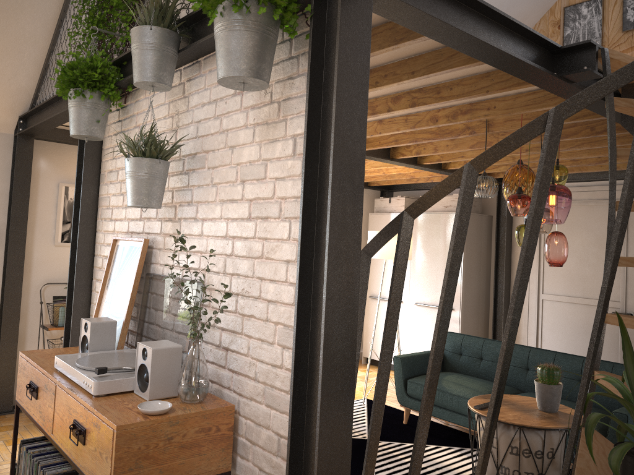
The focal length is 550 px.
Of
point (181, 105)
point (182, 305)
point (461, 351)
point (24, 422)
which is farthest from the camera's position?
point (461, 351)

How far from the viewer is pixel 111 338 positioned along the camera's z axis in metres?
2.51

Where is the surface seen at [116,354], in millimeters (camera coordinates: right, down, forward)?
(-864, 606, 2365)

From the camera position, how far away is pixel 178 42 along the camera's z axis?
2.38 m

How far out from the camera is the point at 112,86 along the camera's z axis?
295 centimetres

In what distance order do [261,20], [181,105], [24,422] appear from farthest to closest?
[24,422] > [181,105] > [261,20]

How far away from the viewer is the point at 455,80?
2989mm

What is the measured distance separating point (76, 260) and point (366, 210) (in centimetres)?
489

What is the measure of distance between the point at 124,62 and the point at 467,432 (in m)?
3.99

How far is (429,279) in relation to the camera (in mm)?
6515

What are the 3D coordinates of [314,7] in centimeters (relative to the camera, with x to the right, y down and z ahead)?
(-1, -64, 169)

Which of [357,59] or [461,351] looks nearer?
[357,59]

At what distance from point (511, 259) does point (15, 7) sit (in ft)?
17.8

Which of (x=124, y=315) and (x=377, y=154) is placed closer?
(x=124, y=315)

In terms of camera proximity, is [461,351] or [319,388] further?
[461,351]

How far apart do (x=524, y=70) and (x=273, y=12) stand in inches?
47.8

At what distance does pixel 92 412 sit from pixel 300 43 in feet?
4.72

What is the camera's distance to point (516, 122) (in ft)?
11.9

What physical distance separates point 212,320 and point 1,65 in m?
3.32

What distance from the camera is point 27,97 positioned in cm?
457

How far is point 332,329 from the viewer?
1557mm

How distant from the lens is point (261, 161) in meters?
2.01

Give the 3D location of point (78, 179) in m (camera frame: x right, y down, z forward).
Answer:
(-1.46, -0.22, 3.36)
